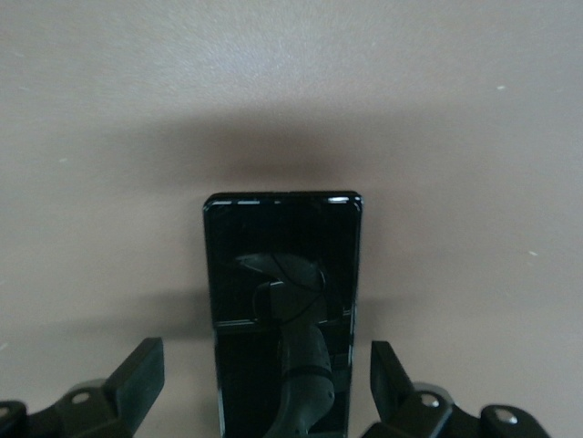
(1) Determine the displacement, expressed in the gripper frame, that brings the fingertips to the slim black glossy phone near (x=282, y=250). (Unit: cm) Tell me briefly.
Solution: Should be 0.6 cm right, 4.7 cm up and 0.3 cm back.
